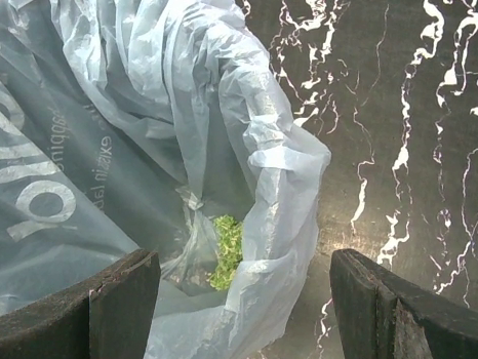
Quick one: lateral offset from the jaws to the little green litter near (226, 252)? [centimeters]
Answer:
1.8 centimeters left.
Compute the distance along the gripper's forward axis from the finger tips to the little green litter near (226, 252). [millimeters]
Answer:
153 millimeters.
